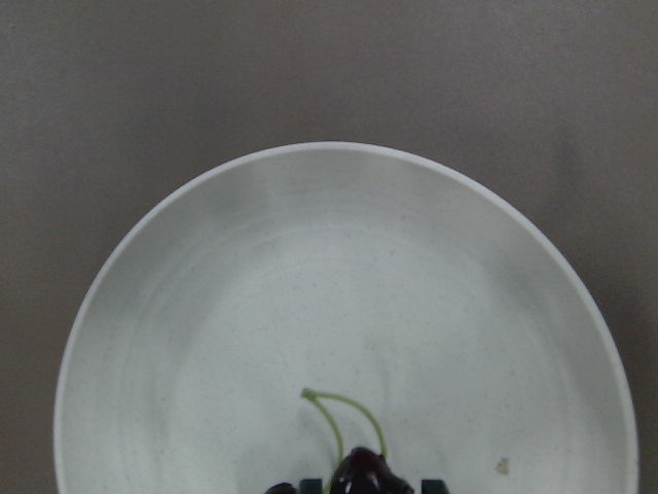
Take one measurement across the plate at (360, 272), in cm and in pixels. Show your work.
Actual size: about 18.5 cm
Opposite edges: (76, 318), (601, 318)
Size in pixels = 601 - 76 = 525 px
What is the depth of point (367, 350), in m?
0.185
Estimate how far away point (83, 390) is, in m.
0.184
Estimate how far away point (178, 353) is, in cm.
19.7
